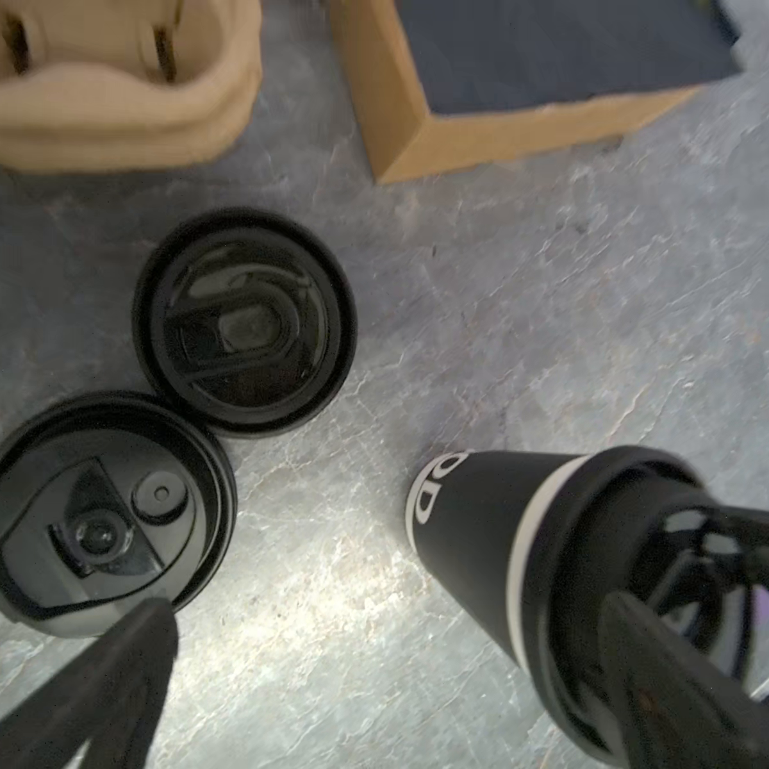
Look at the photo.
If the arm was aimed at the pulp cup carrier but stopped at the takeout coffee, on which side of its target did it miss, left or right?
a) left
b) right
b
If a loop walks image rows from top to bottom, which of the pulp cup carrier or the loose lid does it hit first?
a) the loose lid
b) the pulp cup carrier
b
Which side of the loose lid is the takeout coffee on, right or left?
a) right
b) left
a
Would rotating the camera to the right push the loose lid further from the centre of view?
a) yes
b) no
a
